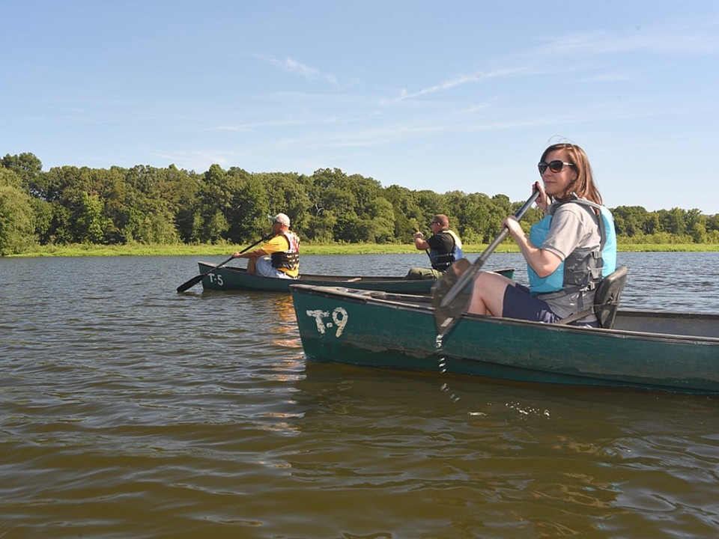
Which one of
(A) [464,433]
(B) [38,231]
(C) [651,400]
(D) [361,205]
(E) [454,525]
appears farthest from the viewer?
(D) [361,205]

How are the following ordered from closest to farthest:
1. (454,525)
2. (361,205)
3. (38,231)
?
(454,525) < (38,231) < (361,205)

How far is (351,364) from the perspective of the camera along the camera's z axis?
5320 millimetres

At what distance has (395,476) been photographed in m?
2.98

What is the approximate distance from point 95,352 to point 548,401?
4455 millimetres

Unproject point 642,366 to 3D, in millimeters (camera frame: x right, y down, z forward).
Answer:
(2081, 714, 4414)

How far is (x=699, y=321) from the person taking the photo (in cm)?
562

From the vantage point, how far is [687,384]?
4.40m

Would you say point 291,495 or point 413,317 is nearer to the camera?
point 291,495

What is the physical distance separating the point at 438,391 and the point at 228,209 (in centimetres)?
6050

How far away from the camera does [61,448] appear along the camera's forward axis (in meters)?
3.38

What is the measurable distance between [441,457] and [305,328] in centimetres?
235

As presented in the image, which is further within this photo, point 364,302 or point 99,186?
point 99,186

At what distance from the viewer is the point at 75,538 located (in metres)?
2.41

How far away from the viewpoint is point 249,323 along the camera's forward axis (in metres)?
8.26

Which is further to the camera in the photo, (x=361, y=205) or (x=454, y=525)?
(x=361, y=205)

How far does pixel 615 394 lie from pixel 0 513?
3966mm

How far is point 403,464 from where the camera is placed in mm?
3125

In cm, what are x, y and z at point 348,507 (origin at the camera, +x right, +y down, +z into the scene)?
(-5, 106, 267)

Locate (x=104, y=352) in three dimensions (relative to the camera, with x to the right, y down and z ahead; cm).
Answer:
(-259, 85, 610)

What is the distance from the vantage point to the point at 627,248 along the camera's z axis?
58531 millimetres

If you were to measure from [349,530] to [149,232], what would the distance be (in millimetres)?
52139

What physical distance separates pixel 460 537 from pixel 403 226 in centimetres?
7073
